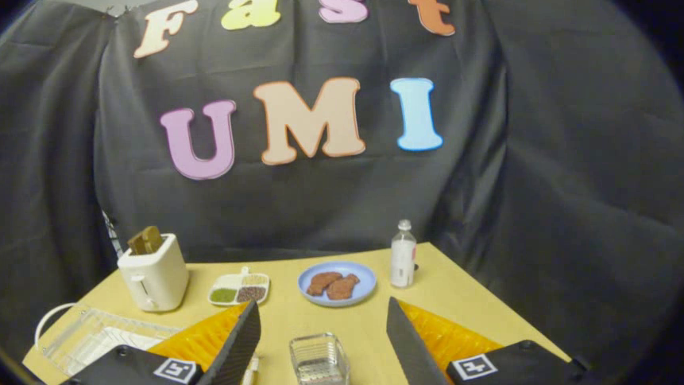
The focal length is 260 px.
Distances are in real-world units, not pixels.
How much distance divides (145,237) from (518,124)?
1322 millimetres

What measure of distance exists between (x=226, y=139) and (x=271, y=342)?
2.378ft

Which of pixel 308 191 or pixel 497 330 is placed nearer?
pixel 497 330

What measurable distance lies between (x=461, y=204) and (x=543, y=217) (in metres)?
0.343

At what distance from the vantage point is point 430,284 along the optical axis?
591mm

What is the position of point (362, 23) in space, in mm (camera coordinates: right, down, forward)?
(91, -748, 800)

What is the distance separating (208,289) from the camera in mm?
625

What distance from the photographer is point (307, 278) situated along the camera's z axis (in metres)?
0.659

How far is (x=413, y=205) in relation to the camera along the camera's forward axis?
905 millimetres

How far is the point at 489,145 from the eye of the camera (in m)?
0.888

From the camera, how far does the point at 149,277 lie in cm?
45.8

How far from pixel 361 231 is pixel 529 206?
0.662 m

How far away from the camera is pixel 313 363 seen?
355 mm

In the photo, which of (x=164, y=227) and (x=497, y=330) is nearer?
(x=497, y=330)

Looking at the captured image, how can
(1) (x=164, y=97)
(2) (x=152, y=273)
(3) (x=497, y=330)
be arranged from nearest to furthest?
(3) (x=497, y=330)
(2) (x=152, y=273)
(1) (x=164, y=97)

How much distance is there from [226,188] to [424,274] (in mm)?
707

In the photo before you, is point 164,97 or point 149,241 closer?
point 149,241

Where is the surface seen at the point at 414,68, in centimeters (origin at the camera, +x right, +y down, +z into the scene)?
(27.8, -53.7, 85.7)

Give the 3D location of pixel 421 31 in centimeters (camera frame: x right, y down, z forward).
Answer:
(33.1, -74.9, 82.5)

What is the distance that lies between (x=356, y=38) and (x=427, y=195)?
0.715 metres

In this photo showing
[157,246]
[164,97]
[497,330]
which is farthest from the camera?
[164,97]

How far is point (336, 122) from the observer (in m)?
0.849

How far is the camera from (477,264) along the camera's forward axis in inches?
39.17
